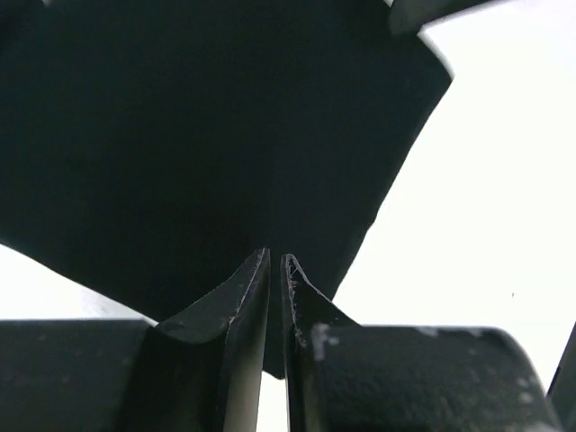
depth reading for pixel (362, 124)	250 mm
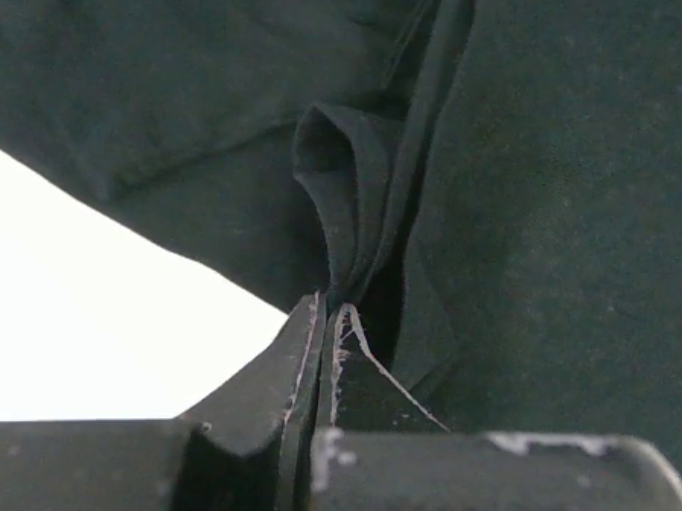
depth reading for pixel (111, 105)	214 mm
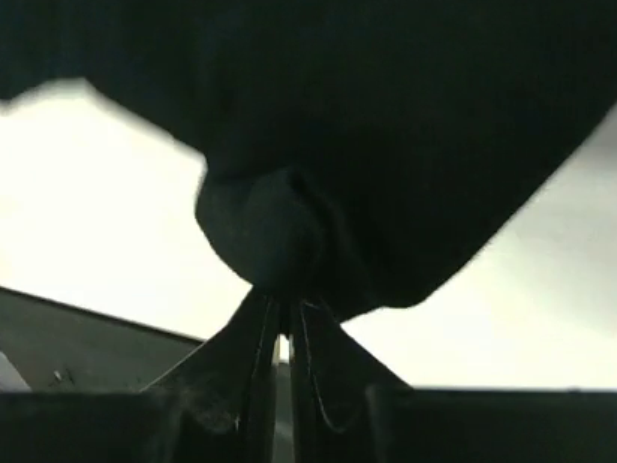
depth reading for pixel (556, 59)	148 mm
